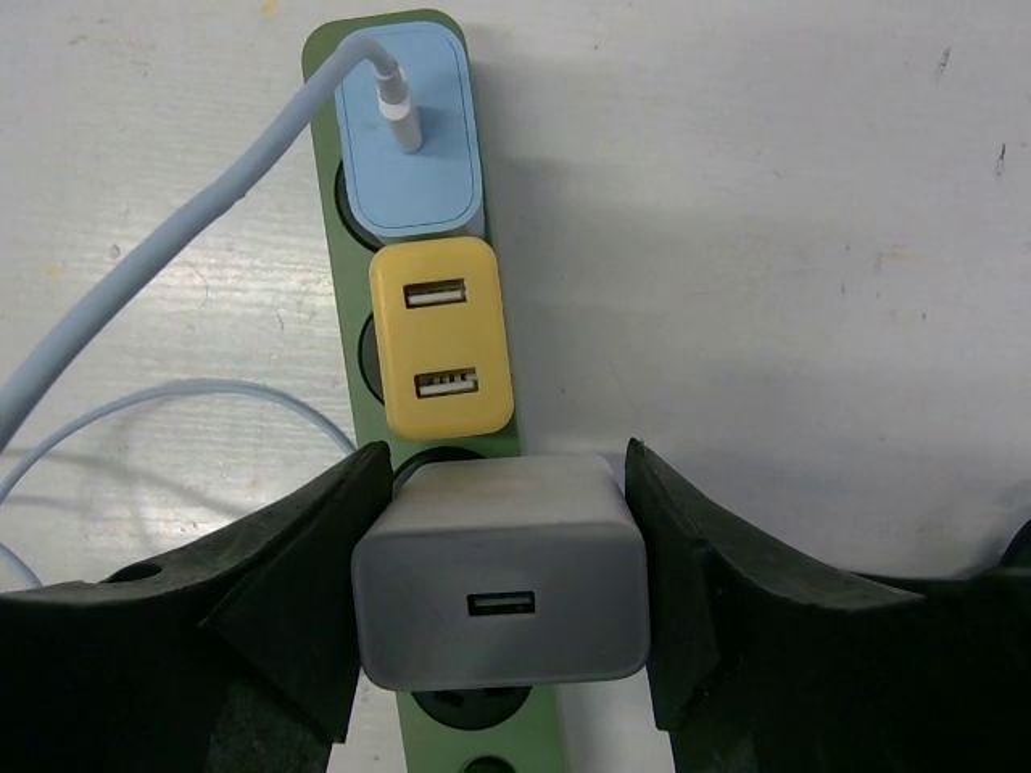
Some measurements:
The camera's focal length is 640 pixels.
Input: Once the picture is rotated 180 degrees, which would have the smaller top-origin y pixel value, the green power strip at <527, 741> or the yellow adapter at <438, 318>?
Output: the green power strip
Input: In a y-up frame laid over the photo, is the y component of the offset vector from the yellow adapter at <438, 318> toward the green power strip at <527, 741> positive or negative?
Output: negative
